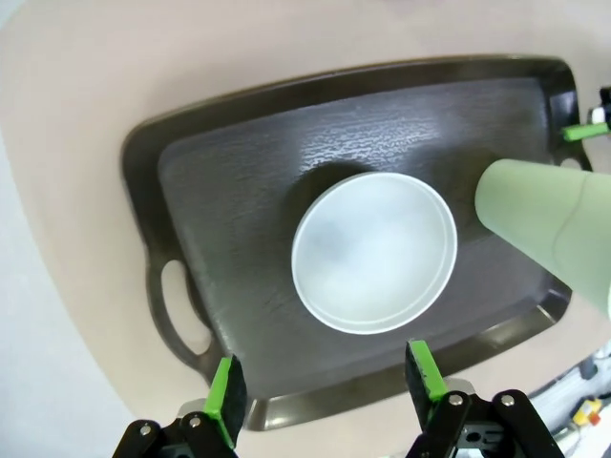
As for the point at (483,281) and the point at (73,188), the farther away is the point at (483,281).
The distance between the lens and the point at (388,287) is 10.8 inches.
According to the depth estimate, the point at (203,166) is 9.1 inches from the camera.
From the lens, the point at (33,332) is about 9.3 inches away.
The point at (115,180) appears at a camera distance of 8.6 inches.
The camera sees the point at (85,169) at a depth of 8.3 inches.
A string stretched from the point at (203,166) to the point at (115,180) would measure 2.6 inches.
